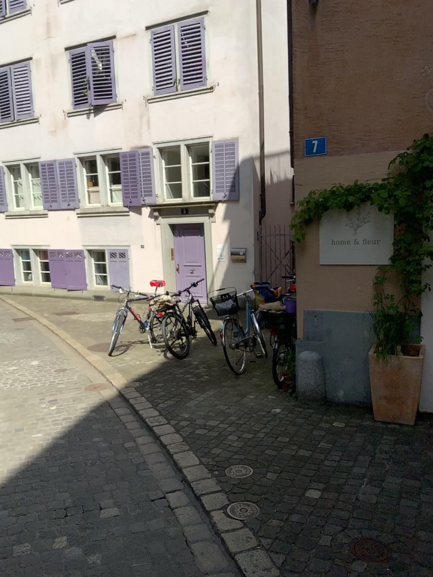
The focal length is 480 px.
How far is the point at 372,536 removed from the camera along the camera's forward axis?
8.11ft

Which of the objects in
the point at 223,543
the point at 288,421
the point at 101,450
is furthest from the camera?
the point at 288,421

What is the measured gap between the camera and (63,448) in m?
3.83

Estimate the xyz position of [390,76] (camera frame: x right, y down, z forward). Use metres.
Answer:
(1.48, -1.80, 4.14)

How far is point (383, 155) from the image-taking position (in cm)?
425

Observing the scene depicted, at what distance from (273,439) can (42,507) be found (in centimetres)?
172

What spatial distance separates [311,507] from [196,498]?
0.70 meters

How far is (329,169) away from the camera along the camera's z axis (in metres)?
4.45

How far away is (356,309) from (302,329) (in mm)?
583

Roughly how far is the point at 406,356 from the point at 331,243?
3.97ft

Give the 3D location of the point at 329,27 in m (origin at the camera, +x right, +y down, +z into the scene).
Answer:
(1.00, -2.31, 4.29)

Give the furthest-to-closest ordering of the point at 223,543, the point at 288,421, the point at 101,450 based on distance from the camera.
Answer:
the point at 288,421, the point at 101,450, the point at 223,543

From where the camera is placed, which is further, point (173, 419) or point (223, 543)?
point (173, 419)

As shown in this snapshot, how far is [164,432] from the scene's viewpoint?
4.06 metres

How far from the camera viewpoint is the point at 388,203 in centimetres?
407

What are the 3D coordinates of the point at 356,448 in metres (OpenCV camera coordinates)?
(1.04, 1.21, 3.60)

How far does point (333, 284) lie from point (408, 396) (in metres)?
1.20

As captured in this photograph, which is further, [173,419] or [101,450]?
[173,419]

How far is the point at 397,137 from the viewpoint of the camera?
418cm

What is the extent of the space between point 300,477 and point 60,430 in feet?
7.20

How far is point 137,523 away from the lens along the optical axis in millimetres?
2756

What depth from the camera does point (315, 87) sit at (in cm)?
441
